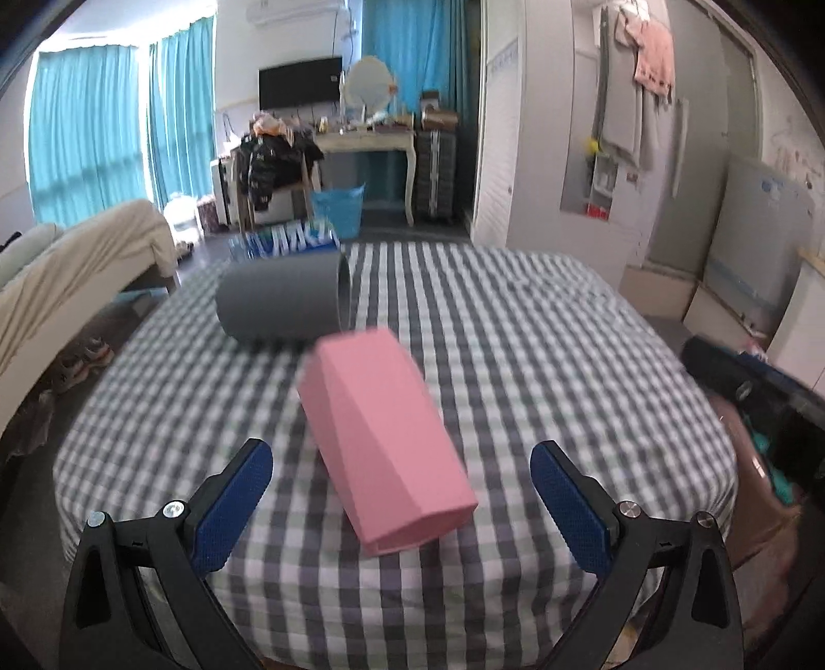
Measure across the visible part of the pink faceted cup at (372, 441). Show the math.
True size ~ 5.8 cm
Endpoints: (324, 463), (439, 412)
Size in the image = sqrt((439 - 324)**2 + (463 - 412)**2) = 126 px
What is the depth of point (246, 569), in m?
0.119
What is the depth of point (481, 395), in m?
0.218
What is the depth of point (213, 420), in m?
0.193
